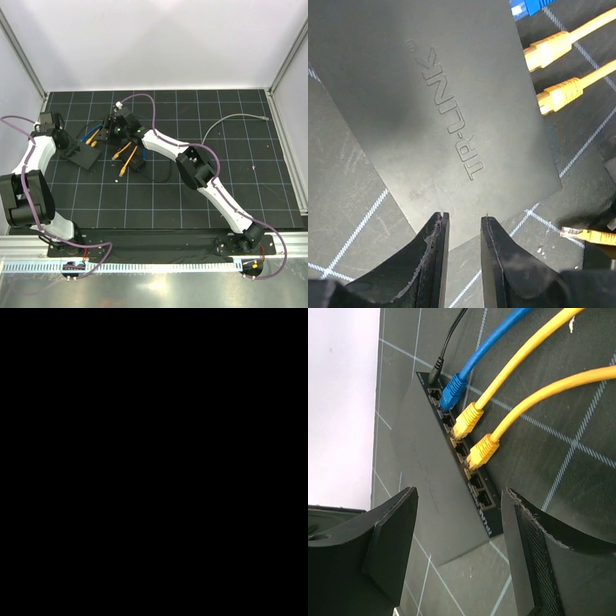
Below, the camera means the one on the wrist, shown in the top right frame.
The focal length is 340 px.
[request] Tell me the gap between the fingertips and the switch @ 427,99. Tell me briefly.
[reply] Looks like 0.068 m.
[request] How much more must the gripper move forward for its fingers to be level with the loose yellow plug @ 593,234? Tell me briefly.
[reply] Around 0.055 m to go.
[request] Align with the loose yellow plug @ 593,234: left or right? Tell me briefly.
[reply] Right, I think.
